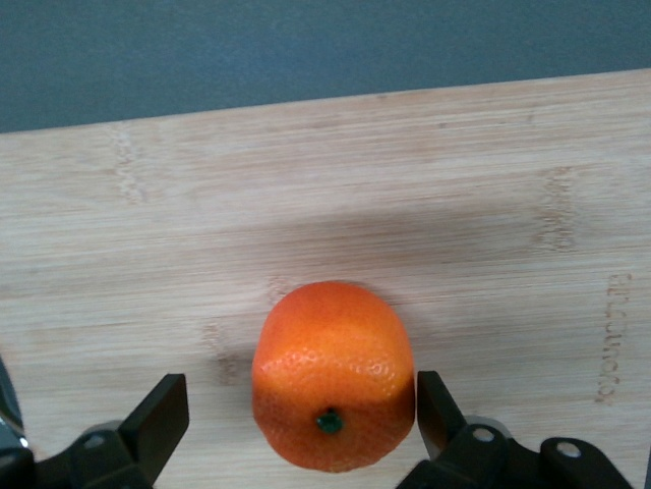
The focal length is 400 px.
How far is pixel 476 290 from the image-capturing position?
0.587ft

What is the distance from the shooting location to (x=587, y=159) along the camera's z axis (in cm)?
16.2

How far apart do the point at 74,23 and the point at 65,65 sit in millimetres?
18

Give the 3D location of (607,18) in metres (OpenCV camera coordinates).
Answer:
(0.114, -0.093, 0.159)

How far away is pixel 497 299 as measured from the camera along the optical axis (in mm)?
180

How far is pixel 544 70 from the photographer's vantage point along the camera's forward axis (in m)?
0.17

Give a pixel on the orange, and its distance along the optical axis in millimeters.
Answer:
(333, 375), 132 millimeters

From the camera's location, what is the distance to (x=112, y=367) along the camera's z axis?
7.76 inches

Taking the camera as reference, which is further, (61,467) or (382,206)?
(382,206)

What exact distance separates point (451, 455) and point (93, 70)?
19.8cm

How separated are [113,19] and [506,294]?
0.21 metres

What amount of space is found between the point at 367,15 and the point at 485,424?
0.16 meters

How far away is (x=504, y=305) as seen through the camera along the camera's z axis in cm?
18.0

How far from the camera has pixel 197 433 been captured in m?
0.21

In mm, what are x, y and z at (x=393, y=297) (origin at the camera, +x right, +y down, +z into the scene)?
(30, 23, 181)

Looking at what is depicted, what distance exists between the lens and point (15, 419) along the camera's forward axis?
0.22 metres

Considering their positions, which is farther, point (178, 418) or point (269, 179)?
point (269, 179)
